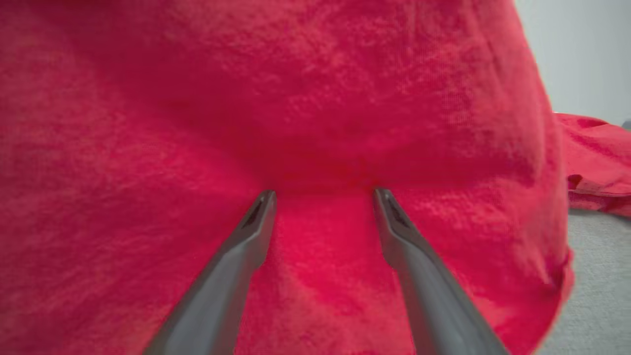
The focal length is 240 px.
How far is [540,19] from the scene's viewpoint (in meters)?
0.56

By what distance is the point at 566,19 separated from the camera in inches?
21.50

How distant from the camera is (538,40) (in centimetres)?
58.0

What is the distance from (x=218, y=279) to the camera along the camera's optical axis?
0.07 m

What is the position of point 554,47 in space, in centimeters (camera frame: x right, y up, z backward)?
(60.9, 32.8, -58.1)

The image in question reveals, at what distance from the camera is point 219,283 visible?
2.71 inches

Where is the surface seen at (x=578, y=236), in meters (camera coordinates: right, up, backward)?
(0.224, -0.051, -0.195)

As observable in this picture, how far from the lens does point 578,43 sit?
22.29 inches

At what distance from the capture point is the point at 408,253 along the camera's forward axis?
7.6 centimetres

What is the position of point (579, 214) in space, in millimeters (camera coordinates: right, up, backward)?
(244, -35, -212)

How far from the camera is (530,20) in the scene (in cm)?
56.1

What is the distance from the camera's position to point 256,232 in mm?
86
